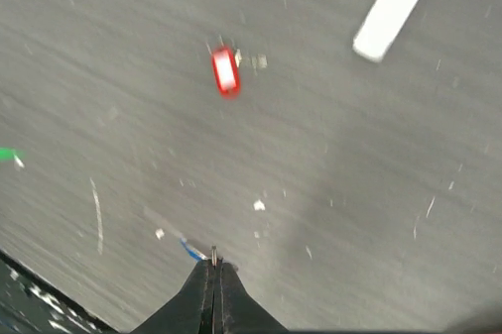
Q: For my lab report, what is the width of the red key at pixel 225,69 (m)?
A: 0.024
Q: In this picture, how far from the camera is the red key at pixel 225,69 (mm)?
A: 380
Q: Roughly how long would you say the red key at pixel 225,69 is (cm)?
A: 5.2
